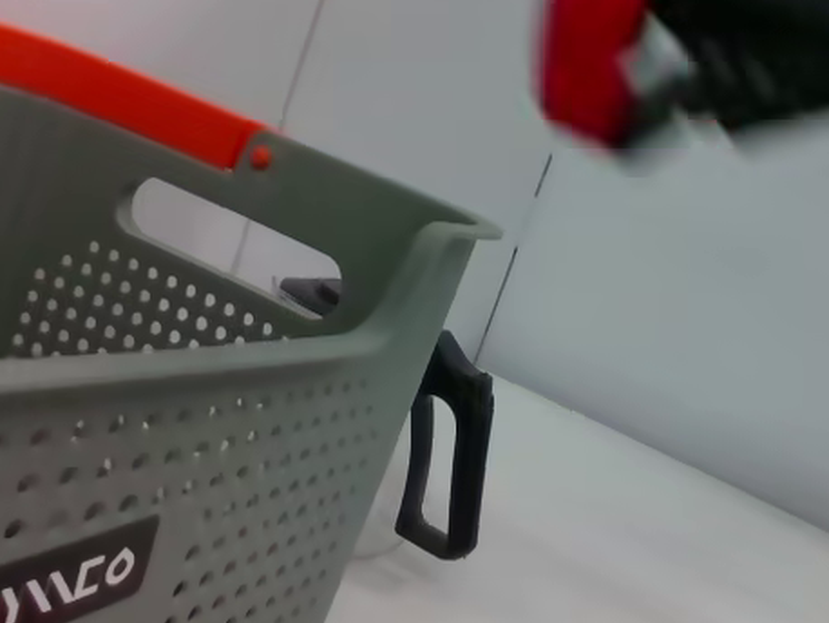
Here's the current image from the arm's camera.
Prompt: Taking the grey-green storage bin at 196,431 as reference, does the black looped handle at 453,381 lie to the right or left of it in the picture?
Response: right

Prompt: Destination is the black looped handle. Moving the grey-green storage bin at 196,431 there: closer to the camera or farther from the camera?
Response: farther

